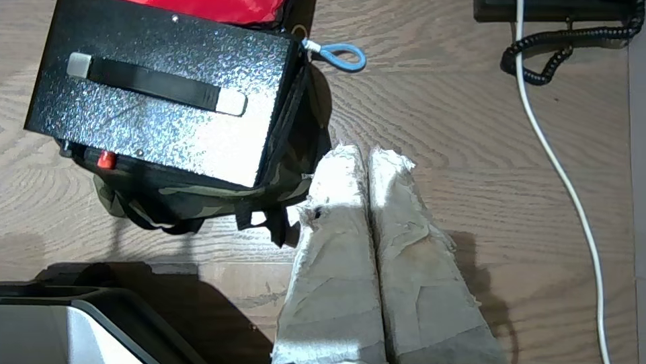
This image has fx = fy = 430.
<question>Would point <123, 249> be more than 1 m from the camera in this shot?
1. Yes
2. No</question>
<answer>2</answer>
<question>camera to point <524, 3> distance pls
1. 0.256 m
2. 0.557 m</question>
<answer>2</answer>
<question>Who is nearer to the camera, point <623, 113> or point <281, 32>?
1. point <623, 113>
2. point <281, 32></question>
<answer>2</answer>
